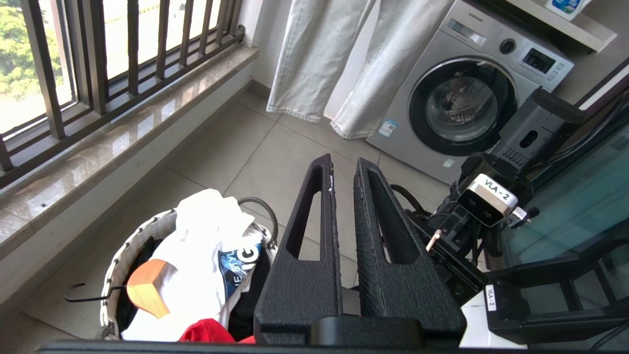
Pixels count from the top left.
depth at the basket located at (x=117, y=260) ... 61.5 centimetres
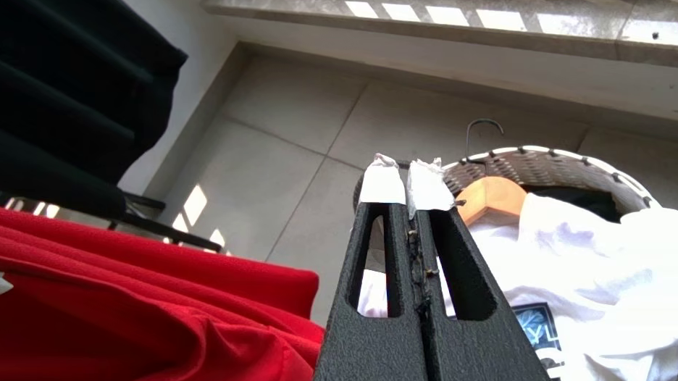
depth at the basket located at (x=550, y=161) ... 54.9 centimetres
